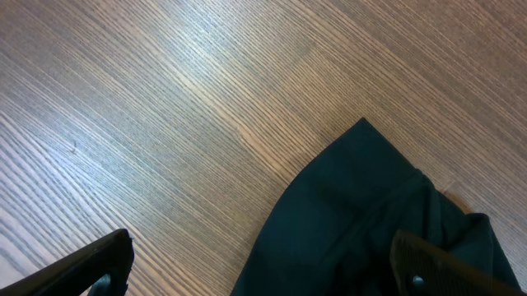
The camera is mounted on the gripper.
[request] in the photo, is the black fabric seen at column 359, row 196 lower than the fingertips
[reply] No.
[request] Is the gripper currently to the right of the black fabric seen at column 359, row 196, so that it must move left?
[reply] No.
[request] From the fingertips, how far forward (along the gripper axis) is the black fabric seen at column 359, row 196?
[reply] About 111 millimeters.
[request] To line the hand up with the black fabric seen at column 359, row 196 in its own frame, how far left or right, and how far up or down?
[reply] Right 80 millimeters; down 60 millimeters.
